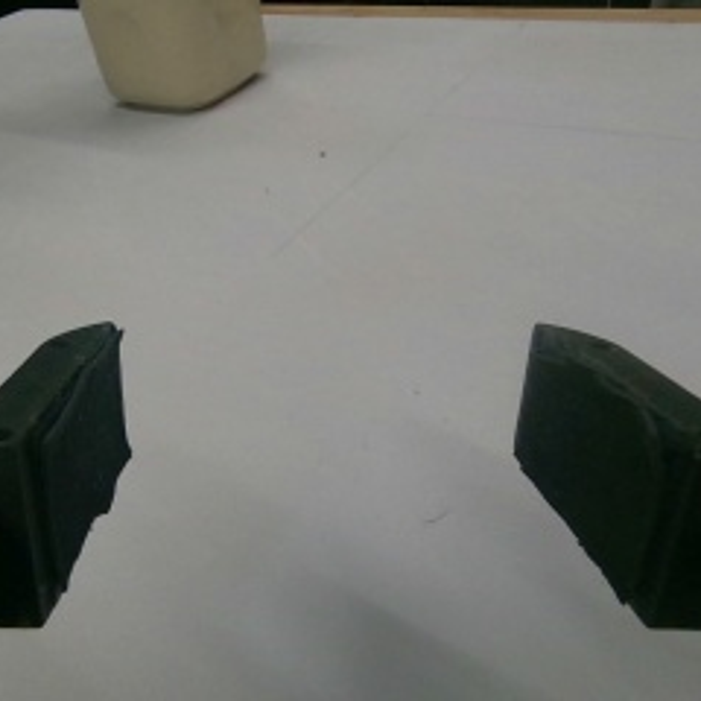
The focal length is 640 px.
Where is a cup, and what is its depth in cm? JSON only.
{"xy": [173, 51], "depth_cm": 32.7}
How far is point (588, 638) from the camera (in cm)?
11.8
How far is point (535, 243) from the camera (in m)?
0.21
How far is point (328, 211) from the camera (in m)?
0.25
